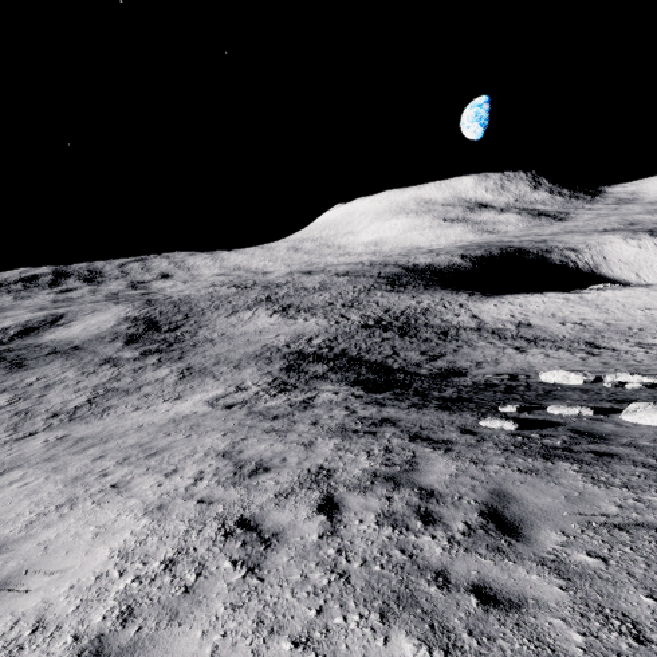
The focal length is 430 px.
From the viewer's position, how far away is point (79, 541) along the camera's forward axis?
18.5 ft

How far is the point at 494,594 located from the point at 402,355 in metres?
27.9

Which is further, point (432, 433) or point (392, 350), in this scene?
point (392, 350)

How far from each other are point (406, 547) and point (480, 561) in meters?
0.68

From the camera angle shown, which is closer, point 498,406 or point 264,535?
point 264,535

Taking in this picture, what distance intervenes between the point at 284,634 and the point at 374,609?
2.34 ft

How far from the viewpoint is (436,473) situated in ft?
20.7

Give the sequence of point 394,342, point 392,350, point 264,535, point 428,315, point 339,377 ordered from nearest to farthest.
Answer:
point 264,535
point 339,377
point 392,350
point 394,342
point 428,315

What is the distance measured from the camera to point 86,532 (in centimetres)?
588

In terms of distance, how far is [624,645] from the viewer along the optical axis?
9.76ft

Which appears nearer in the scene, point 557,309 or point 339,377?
point 339,377

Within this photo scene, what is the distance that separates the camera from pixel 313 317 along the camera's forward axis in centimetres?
5311

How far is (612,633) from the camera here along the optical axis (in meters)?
3.08

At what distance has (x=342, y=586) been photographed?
12.5 ft

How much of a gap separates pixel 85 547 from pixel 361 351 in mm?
28724

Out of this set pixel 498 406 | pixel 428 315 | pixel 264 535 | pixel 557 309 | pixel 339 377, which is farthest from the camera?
pixel 428 315

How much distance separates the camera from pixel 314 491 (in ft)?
20.0

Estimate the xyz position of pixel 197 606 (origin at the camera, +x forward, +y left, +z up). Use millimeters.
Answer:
(3782, 1155, -2424)

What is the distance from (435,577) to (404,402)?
10.2 metres

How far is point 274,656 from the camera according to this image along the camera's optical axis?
3.14 meters

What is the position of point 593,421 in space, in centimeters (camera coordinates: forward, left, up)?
(909, -519, -183)

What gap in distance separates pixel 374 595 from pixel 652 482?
381cm

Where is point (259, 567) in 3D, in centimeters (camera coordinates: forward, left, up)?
(422, 69, -231)
